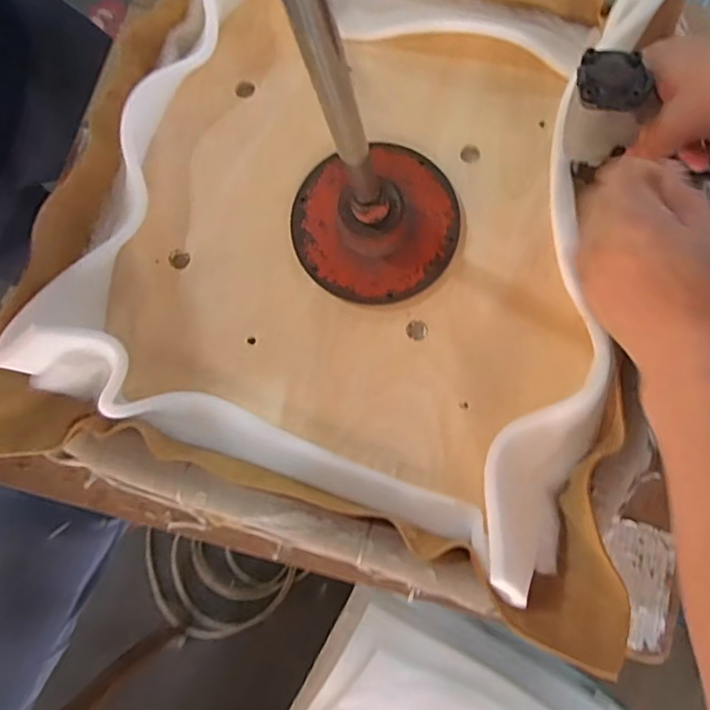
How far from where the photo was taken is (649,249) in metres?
0.302

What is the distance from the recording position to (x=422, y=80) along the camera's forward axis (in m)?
0.530

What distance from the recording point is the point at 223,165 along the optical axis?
53.2 centimetres

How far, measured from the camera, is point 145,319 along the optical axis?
0.544 metres

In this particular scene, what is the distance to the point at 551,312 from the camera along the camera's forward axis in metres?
0.487

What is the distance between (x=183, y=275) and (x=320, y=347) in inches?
5.38

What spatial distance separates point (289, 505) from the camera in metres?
0.497

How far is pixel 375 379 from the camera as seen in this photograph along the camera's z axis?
1.698ft

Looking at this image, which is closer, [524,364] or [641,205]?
[641,205]

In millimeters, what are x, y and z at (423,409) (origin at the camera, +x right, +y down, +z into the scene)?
(61, 44, 509)

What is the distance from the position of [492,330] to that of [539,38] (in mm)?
277

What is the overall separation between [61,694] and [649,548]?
1.592 metres

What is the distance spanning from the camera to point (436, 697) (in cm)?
102.5

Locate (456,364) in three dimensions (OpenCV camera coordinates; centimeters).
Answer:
(8.9, 0.6, 50.5)

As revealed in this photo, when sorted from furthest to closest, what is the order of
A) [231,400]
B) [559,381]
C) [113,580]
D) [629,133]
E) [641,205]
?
[113,580]
[231,400]
[559,381]
[629,133]
[641,205]

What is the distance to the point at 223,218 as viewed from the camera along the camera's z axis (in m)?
0.532

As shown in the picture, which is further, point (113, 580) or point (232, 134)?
point (113, 580)

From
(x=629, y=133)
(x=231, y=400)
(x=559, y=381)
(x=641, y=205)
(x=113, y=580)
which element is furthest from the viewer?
(x=113, y=580)

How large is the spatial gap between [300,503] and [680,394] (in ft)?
0.992

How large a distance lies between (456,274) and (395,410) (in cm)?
12.9

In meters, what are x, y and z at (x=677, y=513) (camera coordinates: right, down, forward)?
(0.183, 0.089, 0.322)

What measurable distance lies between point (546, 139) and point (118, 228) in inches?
15.03

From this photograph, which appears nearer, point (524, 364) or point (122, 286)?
point (524, 364)
